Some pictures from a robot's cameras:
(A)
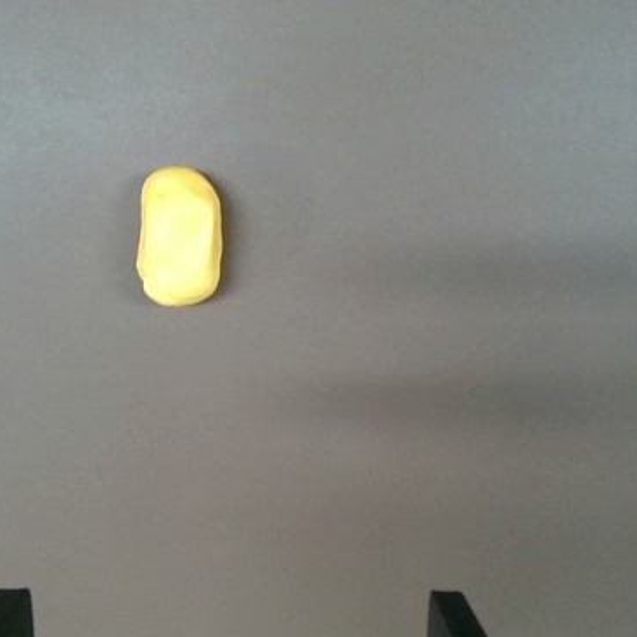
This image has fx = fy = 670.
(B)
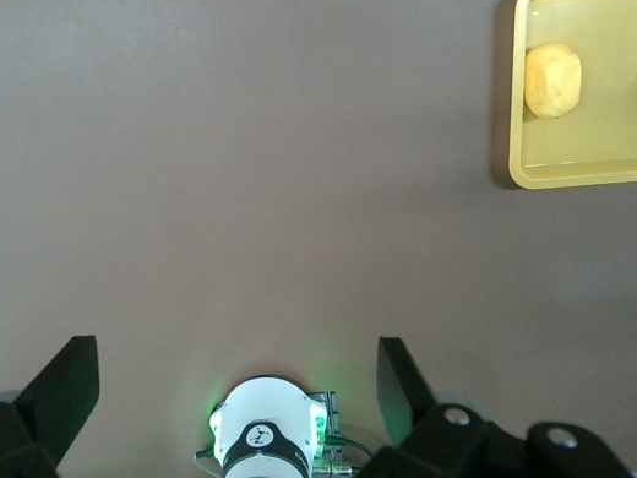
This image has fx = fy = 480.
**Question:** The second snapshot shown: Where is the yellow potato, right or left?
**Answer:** right

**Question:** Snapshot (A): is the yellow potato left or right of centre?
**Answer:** left

